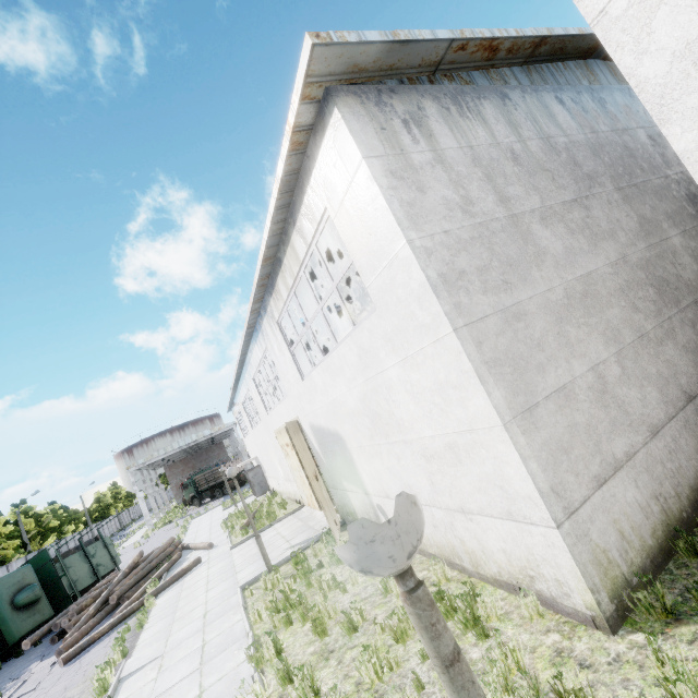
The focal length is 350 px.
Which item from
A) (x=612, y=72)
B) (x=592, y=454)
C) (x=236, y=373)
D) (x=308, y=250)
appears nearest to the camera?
(x=592, y=454)

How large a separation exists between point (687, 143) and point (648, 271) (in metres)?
5.66

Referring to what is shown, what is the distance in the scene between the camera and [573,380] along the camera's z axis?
16.5 feet

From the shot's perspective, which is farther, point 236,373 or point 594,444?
point 236,373

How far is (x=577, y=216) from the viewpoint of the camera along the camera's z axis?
20.9 ft

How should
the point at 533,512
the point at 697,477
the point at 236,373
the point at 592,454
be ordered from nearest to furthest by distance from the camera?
the point at 533,512 < the point at 592,454 < the point at 697,477 < the point at 236,373

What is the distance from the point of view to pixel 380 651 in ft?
17.9

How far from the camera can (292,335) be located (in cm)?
1883

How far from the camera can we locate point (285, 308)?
10.2 metres

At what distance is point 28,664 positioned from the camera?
13.1 metres

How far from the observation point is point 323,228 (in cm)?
673

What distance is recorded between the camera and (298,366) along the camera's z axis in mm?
10992

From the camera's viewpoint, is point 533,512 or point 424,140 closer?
point 533,512

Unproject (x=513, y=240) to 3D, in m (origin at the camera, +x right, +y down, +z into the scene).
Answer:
(2.60, -1.72, 5.52)

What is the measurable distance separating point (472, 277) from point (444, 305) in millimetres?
751

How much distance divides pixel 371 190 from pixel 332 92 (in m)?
1.60

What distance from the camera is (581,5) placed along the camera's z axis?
243 cm

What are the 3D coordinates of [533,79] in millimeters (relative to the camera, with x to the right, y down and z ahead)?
(3911, -5710, 7383)

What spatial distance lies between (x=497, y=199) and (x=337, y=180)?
2636mm

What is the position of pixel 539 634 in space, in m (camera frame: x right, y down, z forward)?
(2.44, 3.65, 4.47)

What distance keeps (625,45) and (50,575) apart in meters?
26.1

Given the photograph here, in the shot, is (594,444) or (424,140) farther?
(424,140)

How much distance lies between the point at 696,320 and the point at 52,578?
87.6 ft
